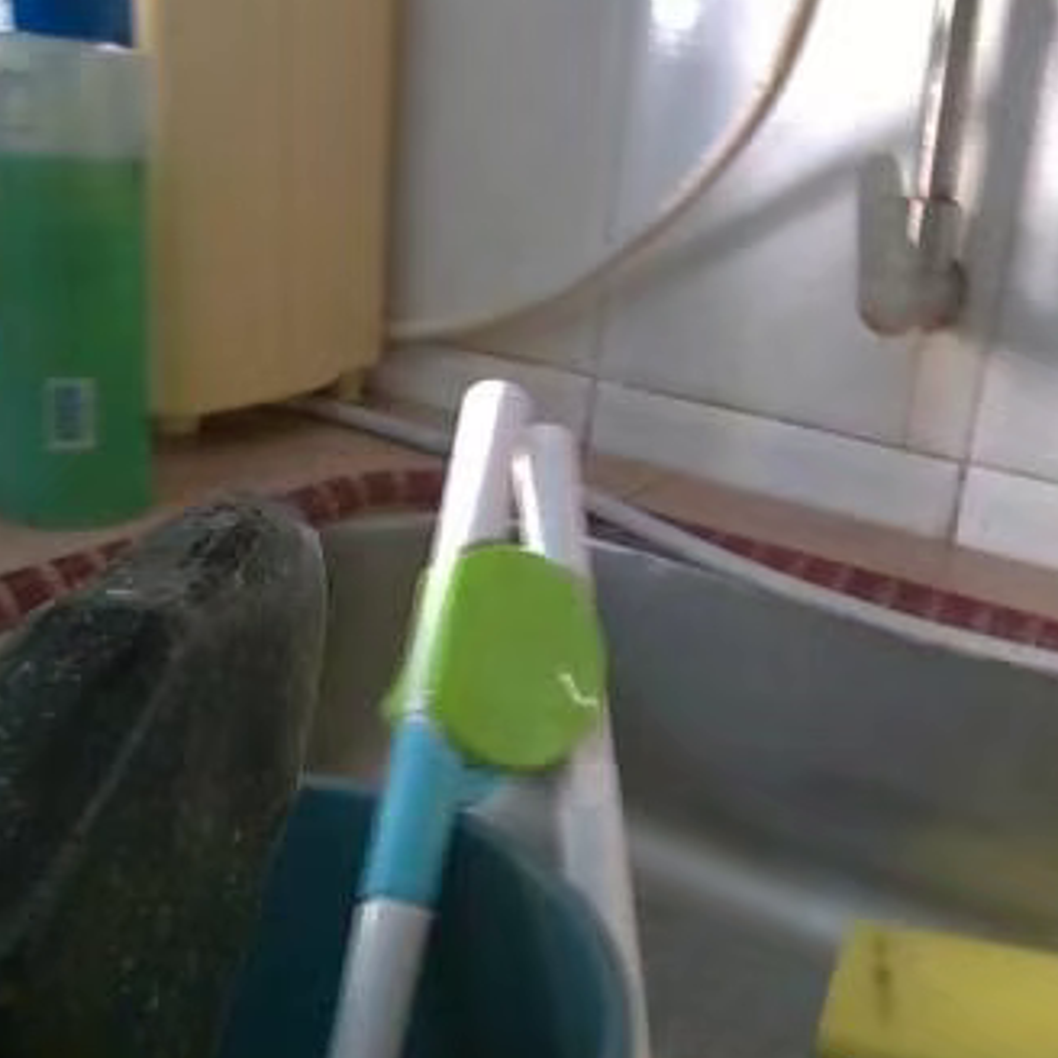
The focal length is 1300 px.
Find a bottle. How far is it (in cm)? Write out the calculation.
Pixel: (56, 104)
Opposite edges: (56, 39), (64, 522)
Size in pixels = sqrt((64 - 56)**2 + (522 - 39)**2) = 483 px
Actual size ~ 16.7 cm
Depth = focal length * actual size / size in pixels = 1300 * 16.7 / 483 = 44.9 cm
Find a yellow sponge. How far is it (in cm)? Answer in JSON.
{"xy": [966, 1024], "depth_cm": 46.0}
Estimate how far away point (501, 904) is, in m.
0.139
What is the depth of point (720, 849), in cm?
55.0
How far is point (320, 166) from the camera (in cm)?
59.5
